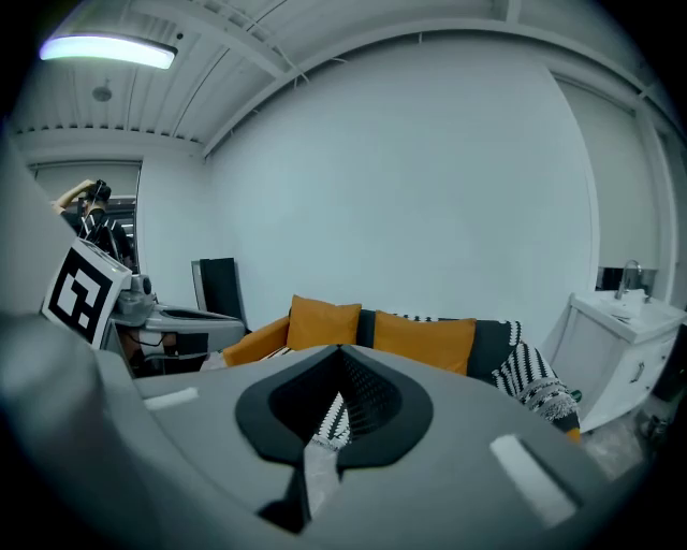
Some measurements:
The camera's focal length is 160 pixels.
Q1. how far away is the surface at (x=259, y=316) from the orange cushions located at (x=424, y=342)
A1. about 1.62 m

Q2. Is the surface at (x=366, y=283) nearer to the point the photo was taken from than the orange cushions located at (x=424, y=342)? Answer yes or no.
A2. no

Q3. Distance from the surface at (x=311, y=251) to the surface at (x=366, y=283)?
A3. about 0.46 m

